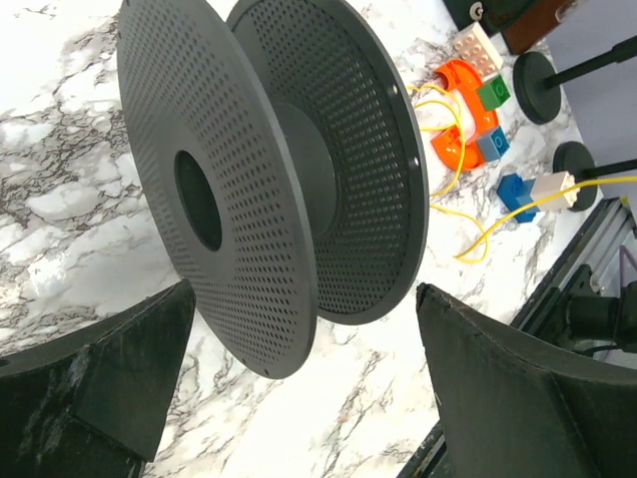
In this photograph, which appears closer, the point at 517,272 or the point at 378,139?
the point at 378,139

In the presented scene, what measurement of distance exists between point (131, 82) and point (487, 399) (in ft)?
0.67

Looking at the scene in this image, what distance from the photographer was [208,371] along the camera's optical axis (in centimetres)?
29.8

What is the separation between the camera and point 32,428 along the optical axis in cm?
6.7

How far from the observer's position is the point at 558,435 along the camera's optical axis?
0.199ft

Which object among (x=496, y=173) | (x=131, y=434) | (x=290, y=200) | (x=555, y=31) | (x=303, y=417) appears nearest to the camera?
(x=131, y=434)

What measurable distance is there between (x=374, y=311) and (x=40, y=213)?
0.723 feet

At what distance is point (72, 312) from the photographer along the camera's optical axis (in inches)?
10.05

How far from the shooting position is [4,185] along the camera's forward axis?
24.3 cm

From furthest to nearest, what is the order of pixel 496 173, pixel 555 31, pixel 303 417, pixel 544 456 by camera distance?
pixel 555 31, pixel 496 173, pixel 303 417, pixel 544 456

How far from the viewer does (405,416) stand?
0.40m

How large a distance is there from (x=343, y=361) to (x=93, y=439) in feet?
0.97

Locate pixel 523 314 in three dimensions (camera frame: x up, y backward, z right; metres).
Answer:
(-0.102, -0.527, 0.279)

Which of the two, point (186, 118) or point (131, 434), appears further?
point (186, 118)

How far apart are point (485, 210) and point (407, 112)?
1.267 feet

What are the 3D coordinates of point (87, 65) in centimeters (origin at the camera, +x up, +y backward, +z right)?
(12.2, -27.5, -16.2)

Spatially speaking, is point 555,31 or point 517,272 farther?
point 555,31

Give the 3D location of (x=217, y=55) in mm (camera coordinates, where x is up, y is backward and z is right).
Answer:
(60, -128, -33)

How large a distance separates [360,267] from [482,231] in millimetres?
347

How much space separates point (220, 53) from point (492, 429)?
13.0 centimetres

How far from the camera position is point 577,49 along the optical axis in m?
0.64

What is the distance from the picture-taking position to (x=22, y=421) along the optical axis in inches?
2.57

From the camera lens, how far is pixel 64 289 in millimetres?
254
